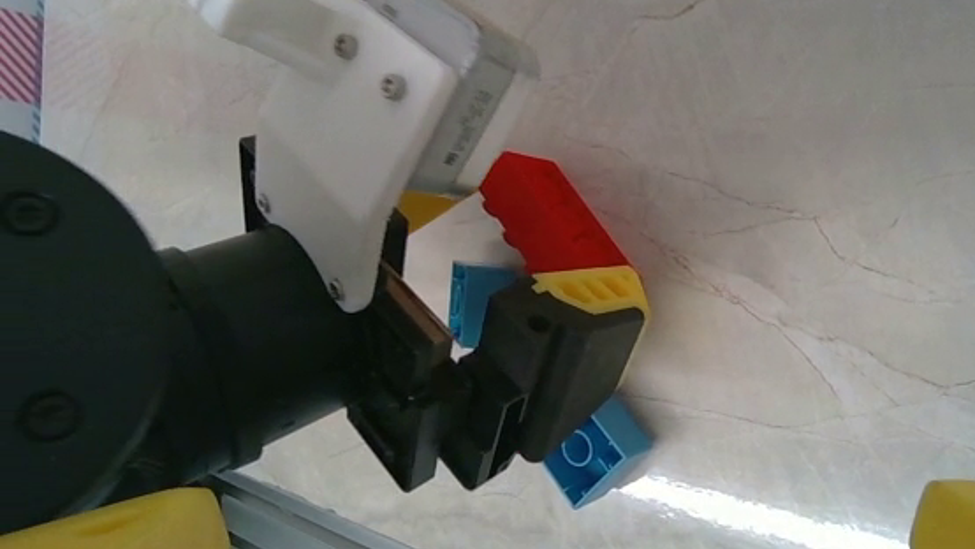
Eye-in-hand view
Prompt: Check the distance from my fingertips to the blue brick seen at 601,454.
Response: 15.8 cm

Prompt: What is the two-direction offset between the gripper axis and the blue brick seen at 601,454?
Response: 1.4 cm to the right, 9.9 cm down

